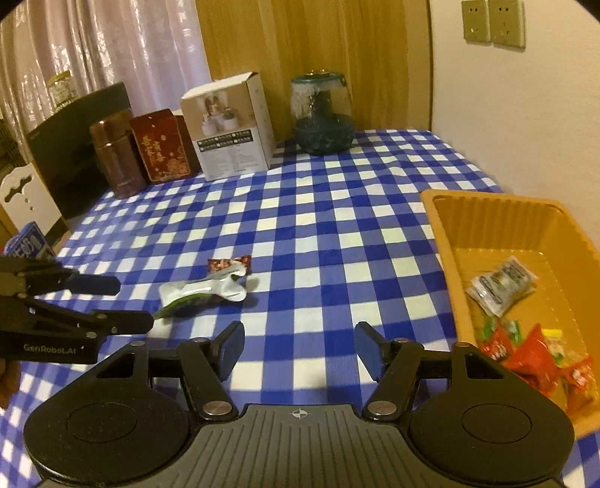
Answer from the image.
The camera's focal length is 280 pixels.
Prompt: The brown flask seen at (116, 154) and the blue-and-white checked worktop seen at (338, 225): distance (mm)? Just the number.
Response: 505

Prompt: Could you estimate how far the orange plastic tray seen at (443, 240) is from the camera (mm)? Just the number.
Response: 223

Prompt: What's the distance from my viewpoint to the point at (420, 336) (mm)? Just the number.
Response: 230

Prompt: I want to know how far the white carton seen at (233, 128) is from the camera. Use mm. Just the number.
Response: 461

